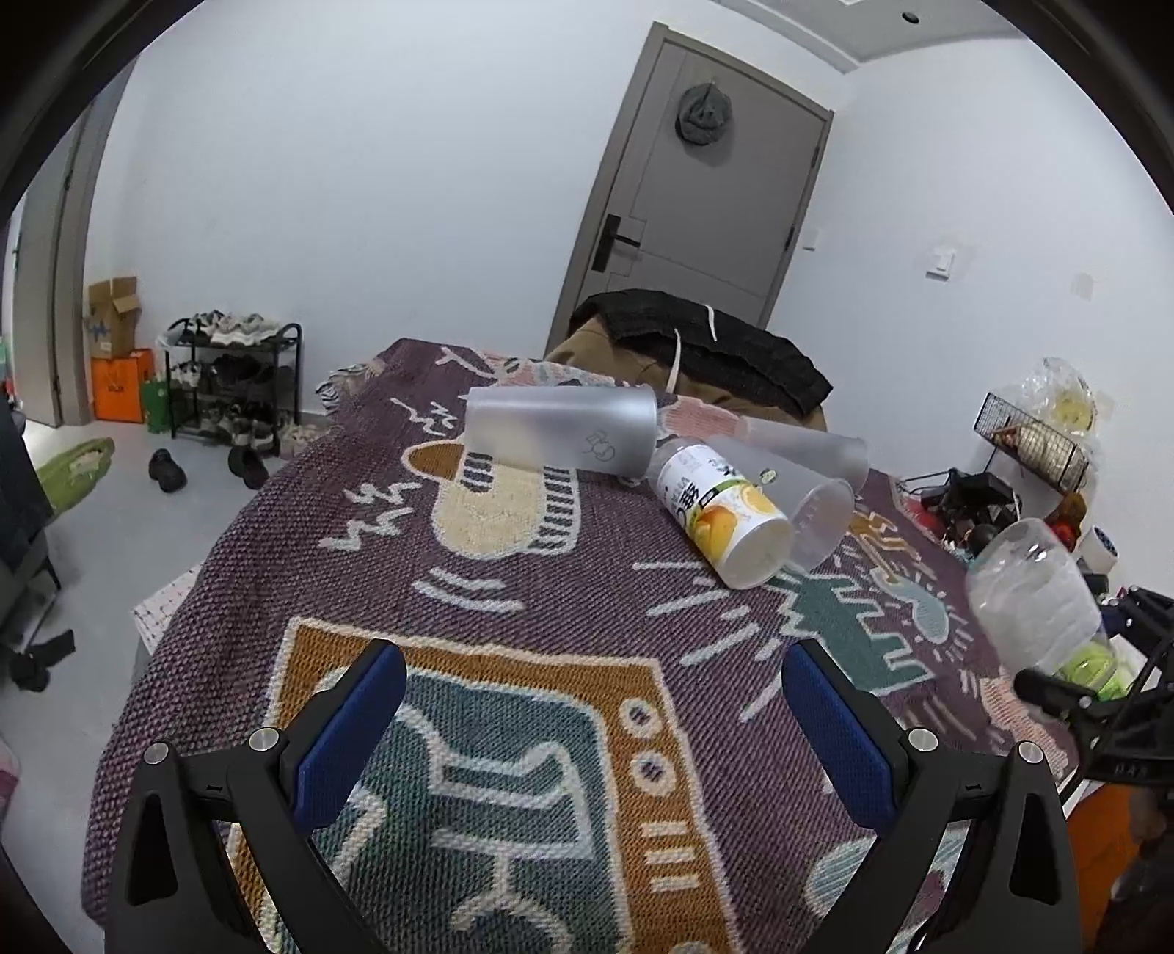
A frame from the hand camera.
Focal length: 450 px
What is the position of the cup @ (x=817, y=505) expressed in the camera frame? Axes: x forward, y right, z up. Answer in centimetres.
(32.2, 17.6, 0.3)

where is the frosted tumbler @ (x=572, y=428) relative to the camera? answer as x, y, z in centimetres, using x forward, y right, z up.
(35.7, -1.5, 6.4)

